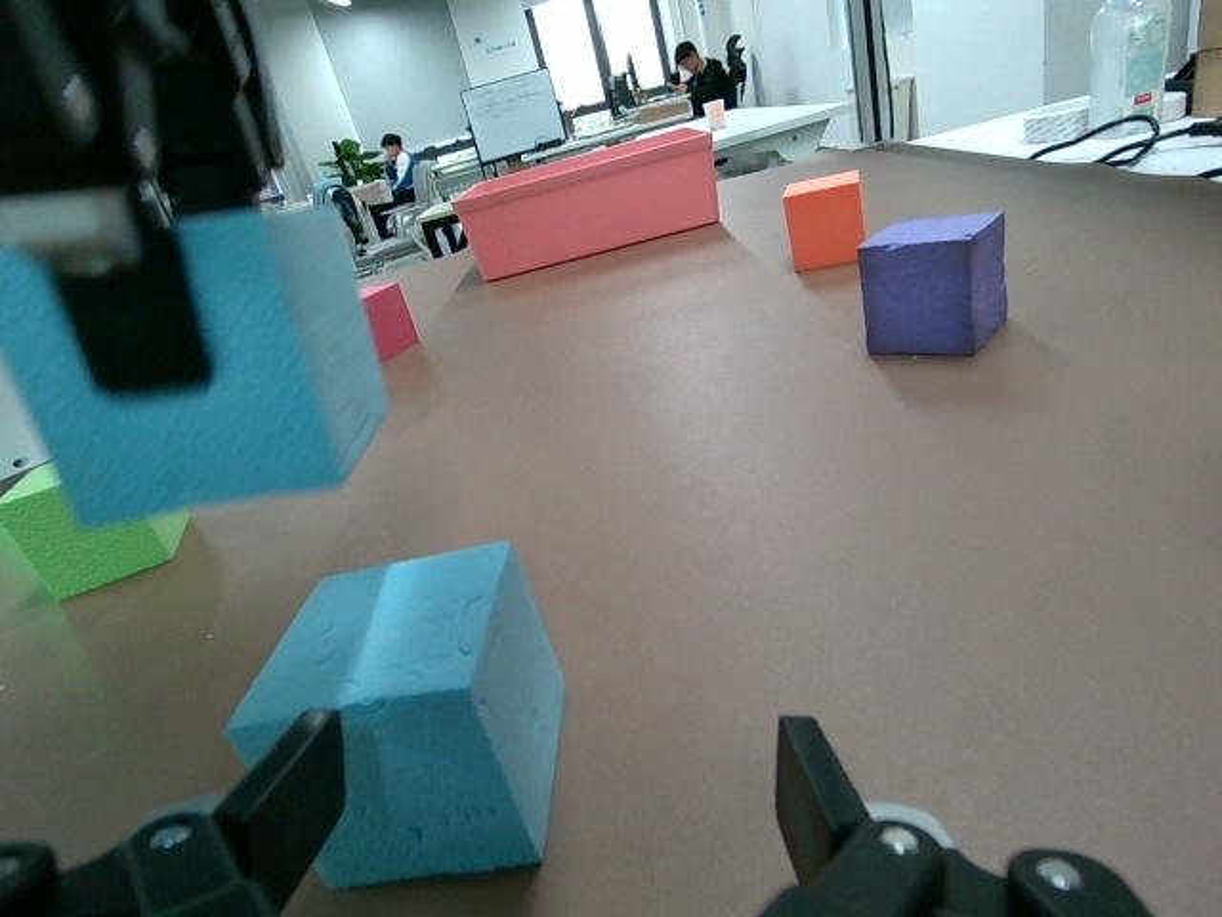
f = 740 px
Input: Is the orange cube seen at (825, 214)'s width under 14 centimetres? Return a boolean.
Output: true
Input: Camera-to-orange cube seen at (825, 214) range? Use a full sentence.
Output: In this image, the depth of the orange cube seen at (825, 214) is roughly 60.3 centimetres.
